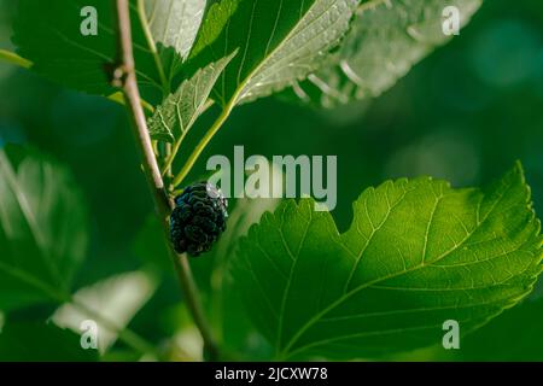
deeper of the green leaf at pixel (107, 305) and pixel (507, 182): green leaf at pixel (107, 305)
deeper of pixel (176, 58) and pixel (52, 239): pixel (52, 239)
estimated 3D distance, the small new leaf at pixel (186, 104) to the green leaf at pixel (107, 305) (cm): 19
depth at the small new leaf at pixel (186, 104) (cm): 26
pixel (225, 83) distance to camera (cm): 28
real distance pixel (507, 182) to pixel (225, 83) (cm): 7
